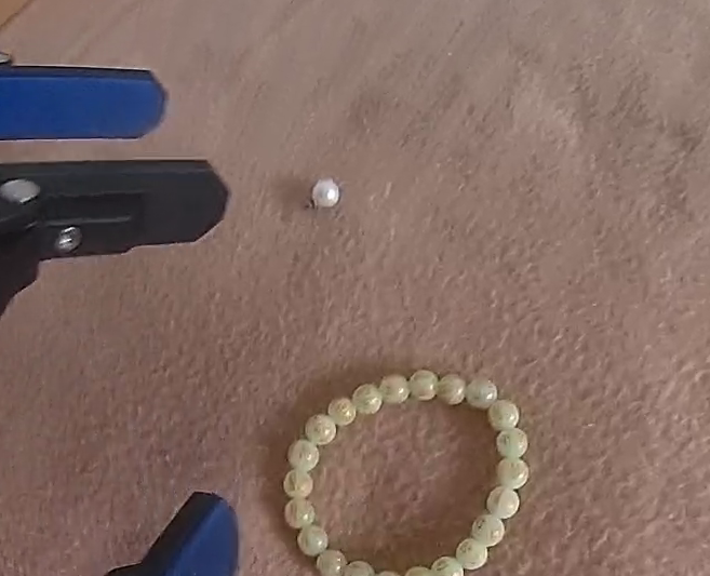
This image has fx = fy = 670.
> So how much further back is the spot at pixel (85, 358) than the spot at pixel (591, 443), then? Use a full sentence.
Seen from the camera, the spot at pixel (85, 358) lies further off than the spot at pixel (591, 443) by about 3.7 centimeters.
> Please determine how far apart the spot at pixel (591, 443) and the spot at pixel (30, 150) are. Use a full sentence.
The estimated distance from the spot at pixel (30, 150) to the spot at pixel (591, 443) is 23.6 centimeters.
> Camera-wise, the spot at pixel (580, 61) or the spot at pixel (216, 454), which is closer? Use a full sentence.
Measured from the camera, the closer of the spot at pixel (580, 61) and the spot at pixel (216, 454) is the spot at pixel (216, 454).
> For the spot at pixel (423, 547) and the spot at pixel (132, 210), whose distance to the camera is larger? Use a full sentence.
Of the spot at pixel (423, 547) and the spot at pixel (132, 210), the one sitting further away is the spot at pixel (423, 547).
